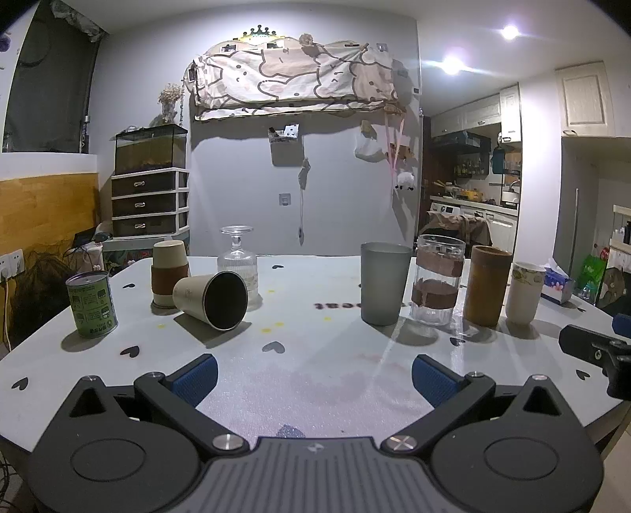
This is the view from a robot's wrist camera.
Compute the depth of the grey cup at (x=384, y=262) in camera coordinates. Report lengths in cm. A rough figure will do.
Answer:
roughly 39 cm
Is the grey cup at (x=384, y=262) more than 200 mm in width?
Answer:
no
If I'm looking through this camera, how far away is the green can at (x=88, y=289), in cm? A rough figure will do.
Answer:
roughly 32 cm
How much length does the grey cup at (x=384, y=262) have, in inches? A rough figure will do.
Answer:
roughly 5 in
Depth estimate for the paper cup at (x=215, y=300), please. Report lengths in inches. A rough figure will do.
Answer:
roughly 16 in
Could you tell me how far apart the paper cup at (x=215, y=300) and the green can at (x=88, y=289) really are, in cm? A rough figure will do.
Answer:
roughly 19 cm
